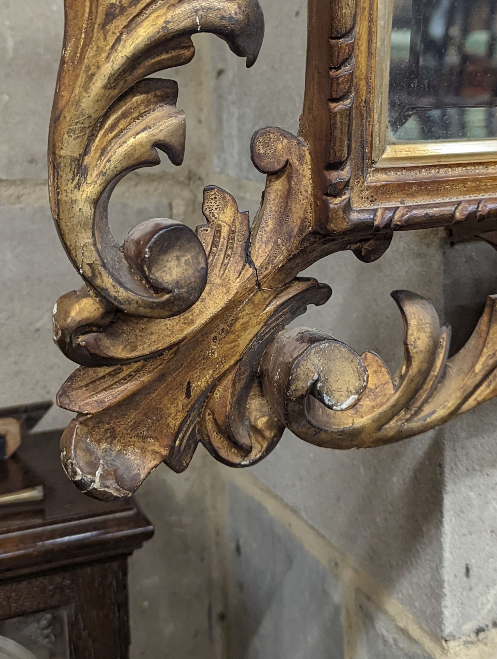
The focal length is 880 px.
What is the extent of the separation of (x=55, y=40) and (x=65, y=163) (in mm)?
408

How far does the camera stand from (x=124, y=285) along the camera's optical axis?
0.39 m

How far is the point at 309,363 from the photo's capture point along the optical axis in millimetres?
418

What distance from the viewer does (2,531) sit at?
2.03ft

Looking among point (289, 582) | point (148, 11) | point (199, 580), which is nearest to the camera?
point (148, 11)

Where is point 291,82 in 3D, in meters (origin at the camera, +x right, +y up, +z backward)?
(0.03, 0.19, -0.64)

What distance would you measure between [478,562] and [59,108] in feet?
1.27

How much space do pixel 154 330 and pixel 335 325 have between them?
258 millimetres

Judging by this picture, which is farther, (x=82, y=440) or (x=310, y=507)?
(x=310, y=507)

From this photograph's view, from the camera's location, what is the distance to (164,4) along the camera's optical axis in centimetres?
36

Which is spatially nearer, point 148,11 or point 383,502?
point 148,11

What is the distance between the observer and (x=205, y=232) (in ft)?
1.38

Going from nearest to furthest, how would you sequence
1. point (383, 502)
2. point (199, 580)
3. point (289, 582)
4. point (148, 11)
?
point (148, 11) → point (383, 502) → point (289, 582) → point (199, 580)

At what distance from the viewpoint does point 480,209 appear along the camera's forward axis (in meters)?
0.43

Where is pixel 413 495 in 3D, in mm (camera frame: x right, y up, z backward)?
(108, -107, -590)

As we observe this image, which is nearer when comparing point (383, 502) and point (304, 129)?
point (304, 129)

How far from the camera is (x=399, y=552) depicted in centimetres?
62

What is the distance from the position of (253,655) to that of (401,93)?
2.10 feet

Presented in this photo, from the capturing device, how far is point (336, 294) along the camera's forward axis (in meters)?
0.64

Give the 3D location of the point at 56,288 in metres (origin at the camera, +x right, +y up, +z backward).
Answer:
(-0.17, 0.04, -0.79)

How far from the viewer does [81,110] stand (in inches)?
14.7

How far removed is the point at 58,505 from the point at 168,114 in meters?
0.36

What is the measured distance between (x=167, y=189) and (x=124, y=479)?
0.45m
